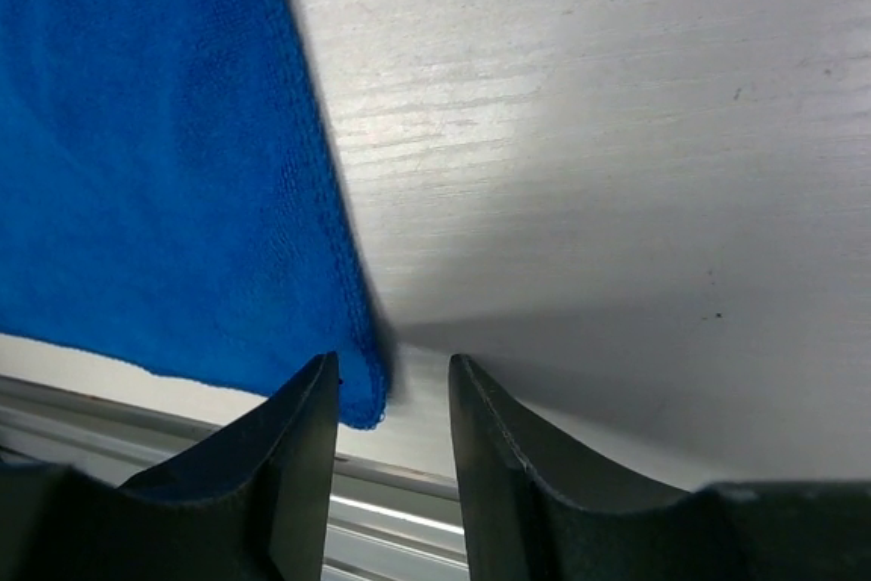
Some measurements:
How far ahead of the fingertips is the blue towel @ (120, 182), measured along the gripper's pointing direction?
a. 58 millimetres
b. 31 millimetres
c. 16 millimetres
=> a.
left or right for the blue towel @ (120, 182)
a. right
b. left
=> b.
